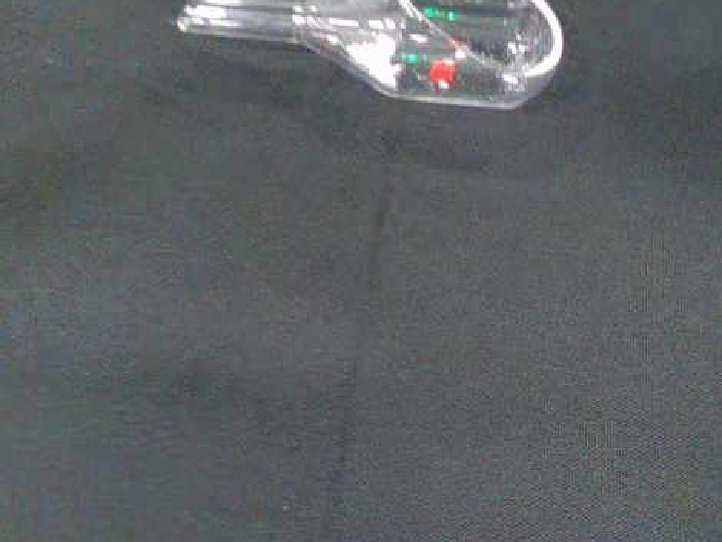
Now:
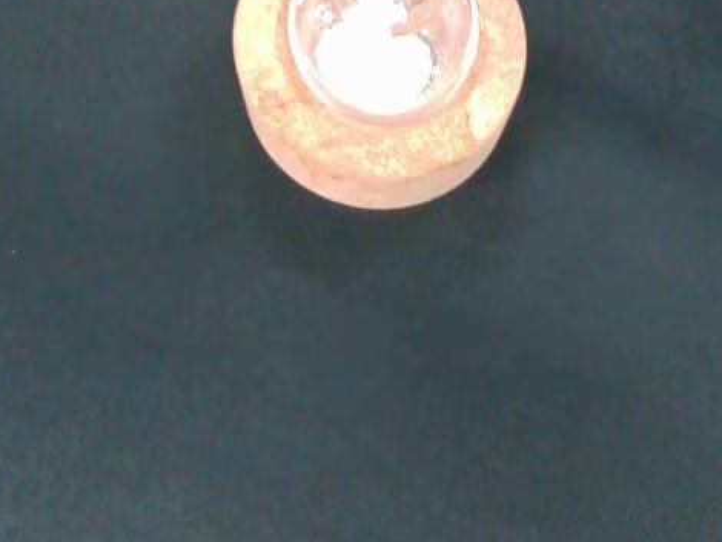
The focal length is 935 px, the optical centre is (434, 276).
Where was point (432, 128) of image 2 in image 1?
out of view
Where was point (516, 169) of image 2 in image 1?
out of view
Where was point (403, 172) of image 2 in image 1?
out of view
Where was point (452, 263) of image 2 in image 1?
out of view
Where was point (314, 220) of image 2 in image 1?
out of view
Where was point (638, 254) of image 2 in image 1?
out of view
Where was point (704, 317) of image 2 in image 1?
out of view
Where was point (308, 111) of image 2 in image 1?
out of view
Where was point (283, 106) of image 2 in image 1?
out of view
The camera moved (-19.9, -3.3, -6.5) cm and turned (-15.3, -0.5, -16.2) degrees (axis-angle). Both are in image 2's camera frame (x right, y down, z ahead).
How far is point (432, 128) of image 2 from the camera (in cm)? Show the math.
Match in image 1: out of view, so can't triangulate
Depth by eye ~ 24.8 cm
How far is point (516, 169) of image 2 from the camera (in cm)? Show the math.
Match in image 1: out of view, so can't triangulate
Depth by eye ~ 27.8 cm
